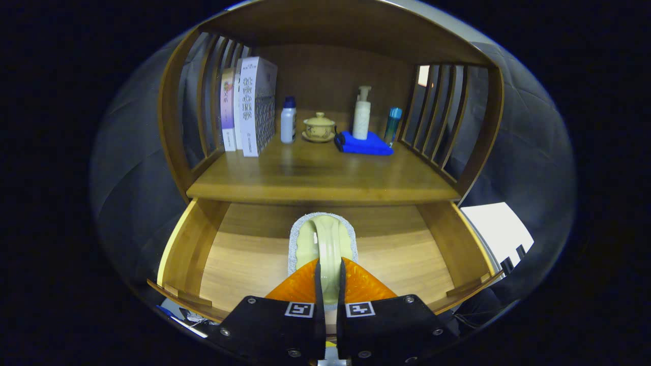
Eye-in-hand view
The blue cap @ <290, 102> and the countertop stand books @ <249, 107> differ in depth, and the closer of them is the countertop stand books.
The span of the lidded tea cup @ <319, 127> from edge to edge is 74 mm.
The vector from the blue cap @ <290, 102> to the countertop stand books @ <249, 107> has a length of 111 mm.
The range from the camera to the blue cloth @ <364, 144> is 397 mm.
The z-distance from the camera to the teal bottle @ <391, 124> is 410 mm.
